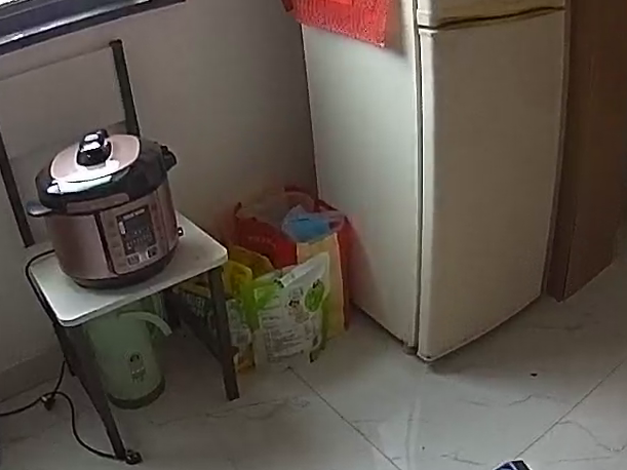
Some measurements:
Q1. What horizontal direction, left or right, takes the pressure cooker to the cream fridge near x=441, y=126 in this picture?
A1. right

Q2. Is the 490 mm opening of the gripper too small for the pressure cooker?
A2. no

